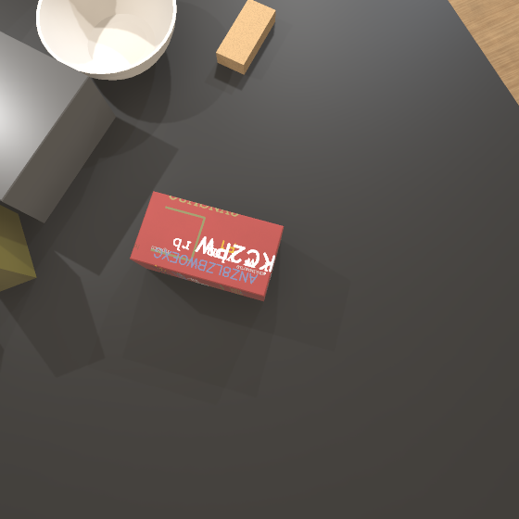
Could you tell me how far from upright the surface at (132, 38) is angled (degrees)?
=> 90
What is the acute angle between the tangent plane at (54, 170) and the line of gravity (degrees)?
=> 0
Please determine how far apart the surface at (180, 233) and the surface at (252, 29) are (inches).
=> 8.9
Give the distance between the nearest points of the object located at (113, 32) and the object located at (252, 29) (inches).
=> 1.7
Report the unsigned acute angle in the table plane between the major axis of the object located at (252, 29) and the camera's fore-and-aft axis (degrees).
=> 29
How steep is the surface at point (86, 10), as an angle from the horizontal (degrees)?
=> 46
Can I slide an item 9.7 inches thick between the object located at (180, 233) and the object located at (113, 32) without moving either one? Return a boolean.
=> false
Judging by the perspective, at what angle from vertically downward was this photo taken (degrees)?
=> 11
